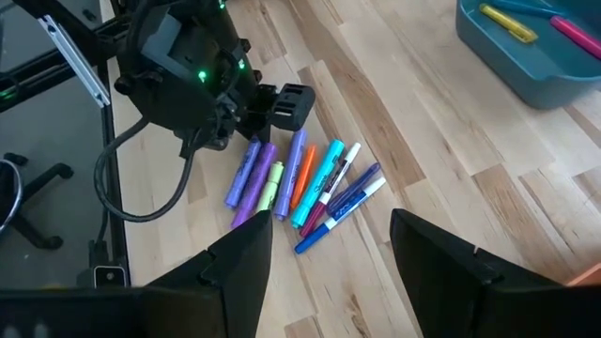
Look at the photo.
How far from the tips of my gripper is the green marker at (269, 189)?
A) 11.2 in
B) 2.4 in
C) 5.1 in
A

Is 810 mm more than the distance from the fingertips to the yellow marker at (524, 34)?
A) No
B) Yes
B

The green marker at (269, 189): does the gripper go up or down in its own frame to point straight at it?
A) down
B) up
A

